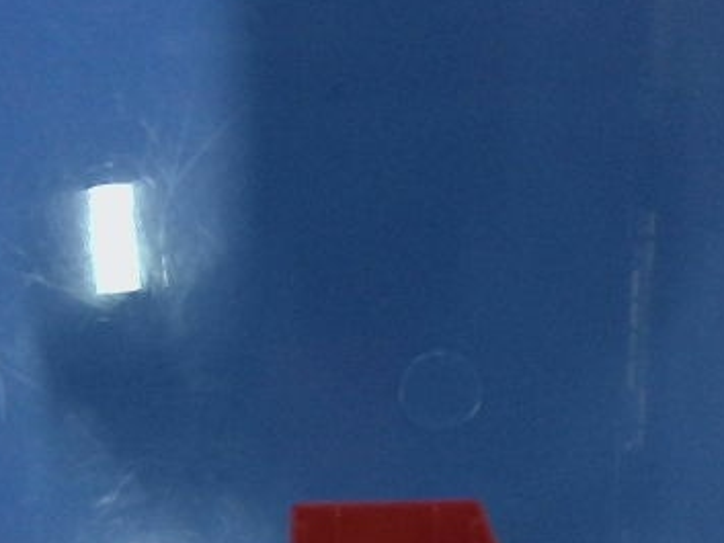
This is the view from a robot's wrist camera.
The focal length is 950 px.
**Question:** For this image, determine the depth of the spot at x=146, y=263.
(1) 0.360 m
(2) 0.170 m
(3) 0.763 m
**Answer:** (2) 0.170 m

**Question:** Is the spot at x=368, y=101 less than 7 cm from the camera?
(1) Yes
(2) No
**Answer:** (2) No

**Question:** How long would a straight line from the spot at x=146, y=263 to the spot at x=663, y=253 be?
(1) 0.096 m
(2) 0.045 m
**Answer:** (1) 0.096 m

